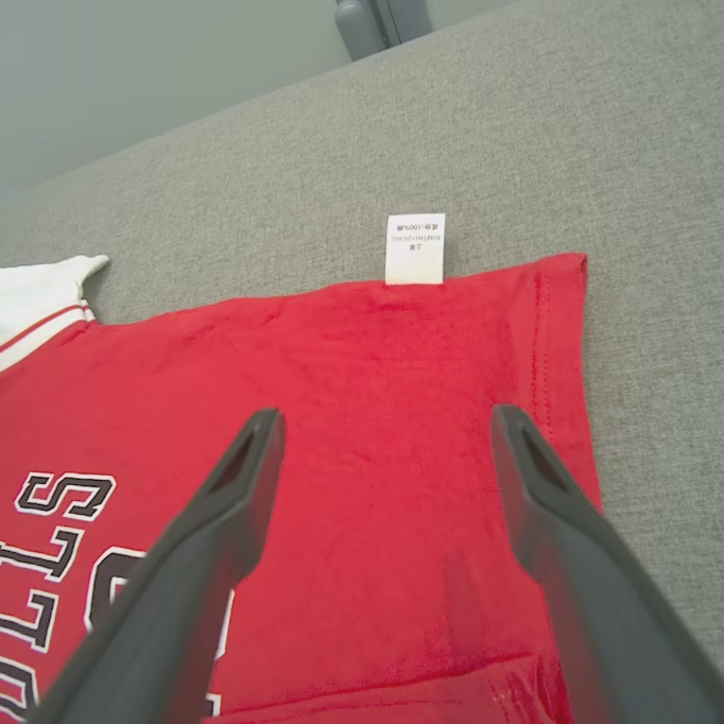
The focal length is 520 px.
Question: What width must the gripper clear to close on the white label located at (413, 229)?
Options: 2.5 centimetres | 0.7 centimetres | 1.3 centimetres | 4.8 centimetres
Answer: 2.5 centimetres

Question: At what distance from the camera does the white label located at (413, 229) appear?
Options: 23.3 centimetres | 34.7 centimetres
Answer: 23.3 centimetres

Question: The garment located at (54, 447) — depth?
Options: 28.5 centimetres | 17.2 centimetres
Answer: 28.5 centimetres

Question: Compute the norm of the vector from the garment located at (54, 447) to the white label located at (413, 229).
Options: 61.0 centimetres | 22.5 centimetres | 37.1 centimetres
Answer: 22.5 centimetres

